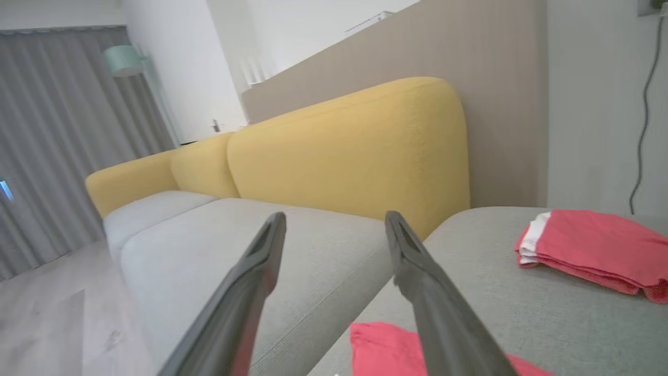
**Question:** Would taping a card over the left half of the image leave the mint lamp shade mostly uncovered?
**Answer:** no

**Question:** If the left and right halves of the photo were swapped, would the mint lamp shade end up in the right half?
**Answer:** yes

